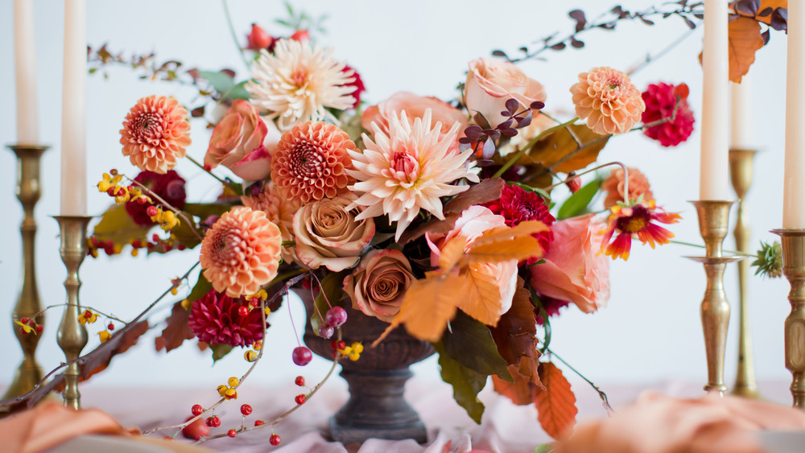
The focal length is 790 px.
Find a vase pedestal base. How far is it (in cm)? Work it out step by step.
Position in the image: (377, 409)
Edge pixels: (339, 409), (415, 411)
Apparent size = sqrt((415 - 339)**2 + (411 - 409)**2) = 76 px
True size ~ 6.5 cm
Distance from the camera = focal length * true size / apparent size = 790 * 6.5 / 76 = 67.6 cm
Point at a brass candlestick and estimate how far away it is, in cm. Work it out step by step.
Position in the image: (744, 272)
Edge pixels: (741, 151), (746, 395)
Apparent size = sqrt((746 - 741)**2 + (395 - 151)**2) = 244 px
True size ~ 23.0 cm
Distance from the camera = focal length * true size / apparent size = 790 * 23.0 / 244 = 74.5 cm
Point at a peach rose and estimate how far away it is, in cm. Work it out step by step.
Position in the image: (472, 232)
Edge pixels: (458, 218), (513, 296)
Apparent size = sqrt((513 - 458)**2 + (296 - 218)**2) = 95 px
True size ~ 6.8 cm
Distance from the camera = focal length * true size / apparent size = 790 * 6.8 / 95 = 56.5 cm
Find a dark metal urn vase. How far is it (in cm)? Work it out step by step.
Position in the image: (373, 379)
Edge pixels: (348, 306), (393, 438)
Apparent size = sqrt((393 - 348)**2 + (438 - 306)**2) = 139 px
True size ~ 11.8 cm
Distance from the camera = focal length * true size / apparent size = 790 * 11.8 / 139 = 67.1 cm
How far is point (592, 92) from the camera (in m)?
0.59
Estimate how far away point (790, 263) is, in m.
0.59
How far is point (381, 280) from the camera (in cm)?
58.3
